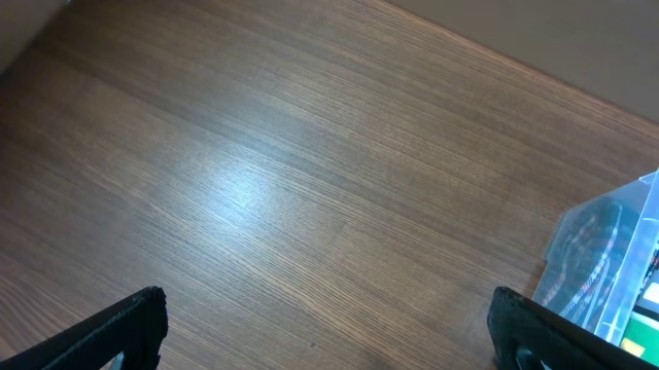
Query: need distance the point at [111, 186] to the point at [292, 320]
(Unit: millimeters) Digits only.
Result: 258
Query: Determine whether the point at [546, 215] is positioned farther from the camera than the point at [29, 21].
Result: no
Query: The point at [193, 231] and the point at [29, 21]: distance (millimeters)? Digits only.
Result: 365
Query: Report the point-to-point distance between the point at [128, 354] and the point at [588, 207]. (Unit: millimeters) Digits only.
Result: 394
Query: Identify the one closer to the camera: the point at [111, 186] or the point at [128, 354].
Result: point at [128, 354]
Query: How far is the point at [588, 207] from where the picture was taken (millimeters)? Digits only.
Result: 329
